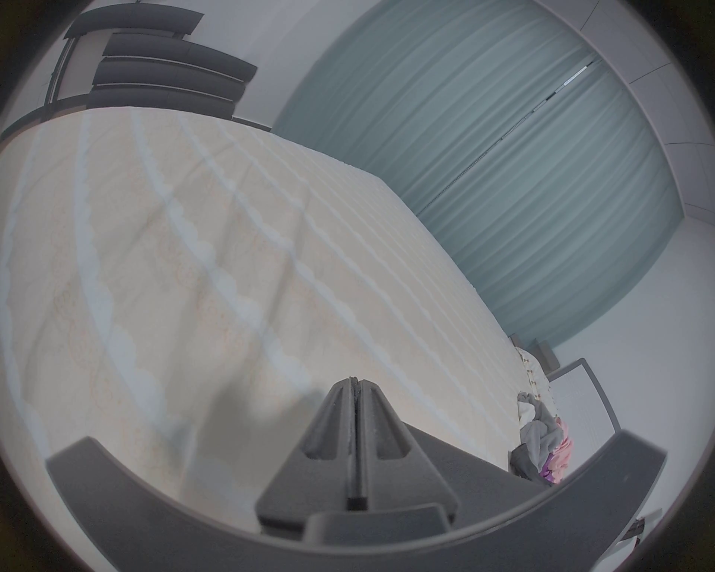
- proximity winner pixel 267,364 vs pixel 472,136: pixel 267,364
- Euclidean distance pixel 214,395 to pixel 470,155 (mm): 1585
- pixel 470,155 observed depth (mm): 1035
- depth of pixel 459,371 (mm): 283
